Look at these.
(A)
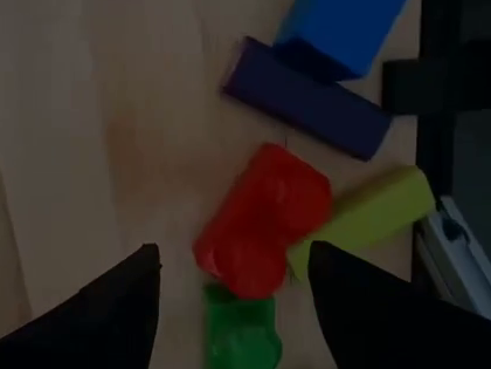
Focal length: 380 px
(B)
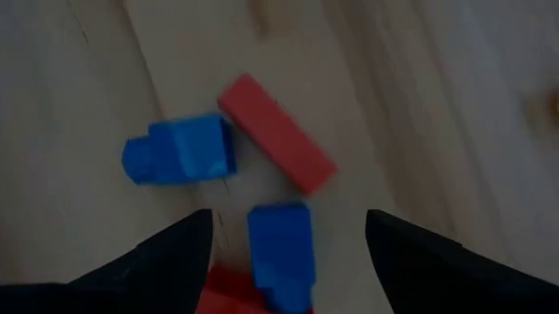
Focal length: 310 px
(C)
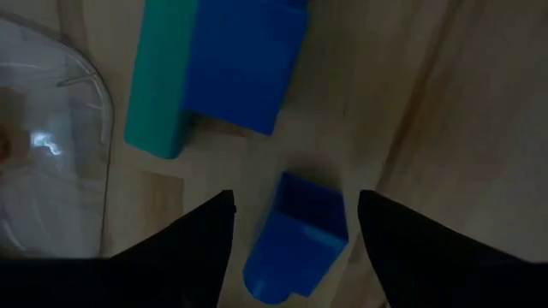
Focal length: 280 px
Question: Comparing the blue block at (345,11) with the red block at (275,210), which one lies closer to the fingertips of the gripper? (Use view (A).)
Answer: The red block

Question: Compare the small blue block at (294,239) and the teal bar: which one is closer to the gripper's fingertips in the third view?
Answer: The small blue block

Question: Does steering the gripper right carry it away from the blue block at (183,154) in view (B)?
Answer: Yes

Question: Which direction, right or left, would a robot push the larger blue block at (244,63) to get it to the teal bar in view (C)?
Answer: Left

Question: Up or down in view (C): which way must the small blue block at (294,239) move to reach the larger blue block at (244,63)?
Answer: Up

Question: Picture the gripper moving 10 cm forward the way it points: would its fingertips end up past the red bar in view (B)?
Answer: Yes

